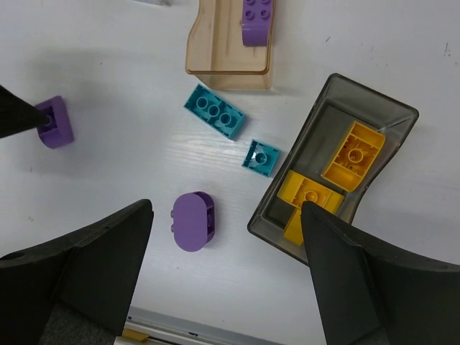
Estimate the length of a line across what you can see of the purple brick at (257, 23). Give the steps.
Actual size ≈ 3.0 cm
Edges: (241, 23), (270, 23)
Size in the image = 270 - 241 = 29 px
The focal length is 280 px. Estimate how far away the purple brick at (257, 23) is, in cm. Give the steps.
Distance from the camera = focal length * actual size / size in the image = 280 * 3.0 / 29 = 29.0 cm
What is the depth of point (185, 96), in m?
0.334
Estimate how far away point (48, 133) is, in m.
0.346
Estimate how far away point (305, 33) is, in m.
0.307
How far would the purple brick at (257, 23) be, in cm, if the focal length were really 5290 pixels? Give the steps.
Distance from the camera = focal length * actual size / size in the image = 5290 * 3.0 / 29 = 547.2 cm
